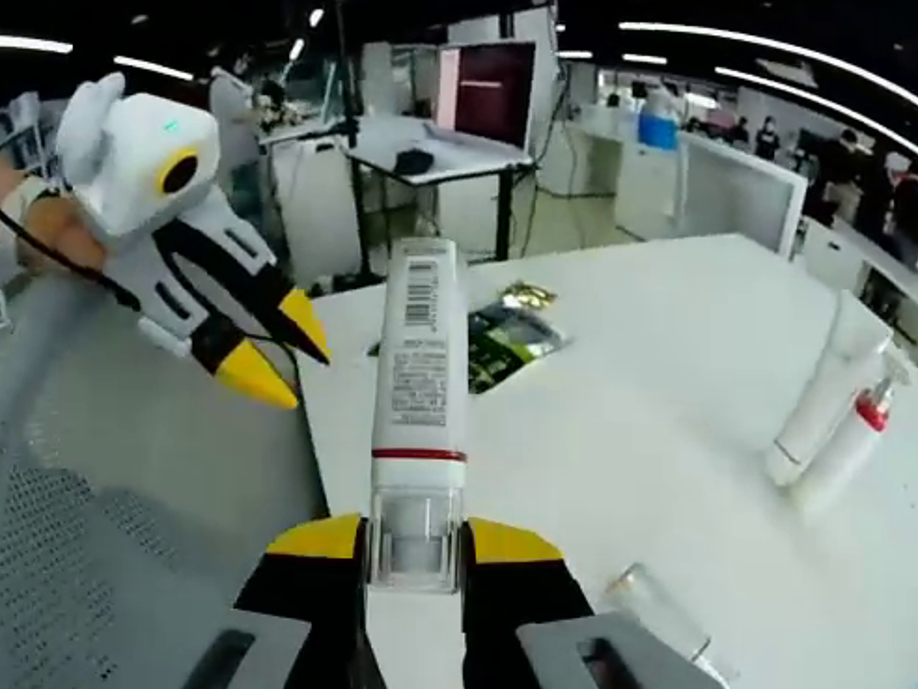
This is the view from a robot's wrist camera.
What's the grasp width for the white tube at (417,510)? Use a full sentence. Answer: In reality, the white tube at (417,510) is 27 millimeters wide.
Estimate the camera's range to the white tube at (417,510). Use a full sentence. Answer: The picture puts the white tube at (417,510) at a depth of 103 millimeters.
